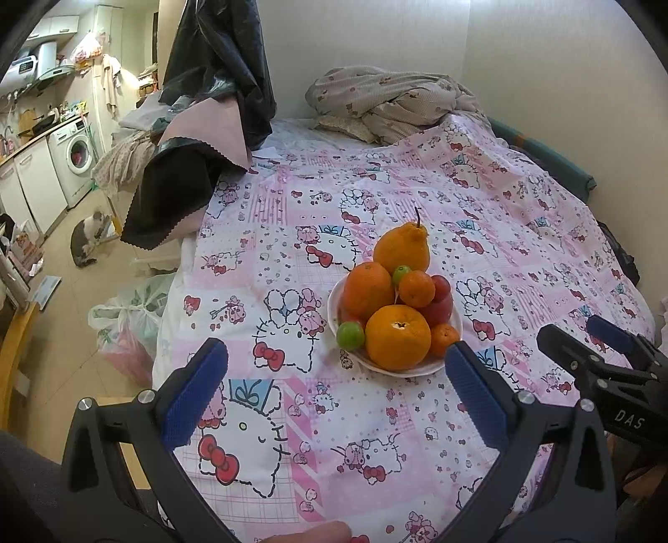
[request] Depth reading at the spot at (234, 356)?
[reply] 29 cm
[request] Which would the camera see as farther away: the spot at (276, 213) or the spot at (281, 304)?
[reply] The spot at (276, 213)
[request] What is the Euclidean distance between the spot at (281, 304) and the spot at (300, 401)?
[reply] 15 cm
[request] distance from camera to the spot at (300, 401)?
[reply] 26 cm
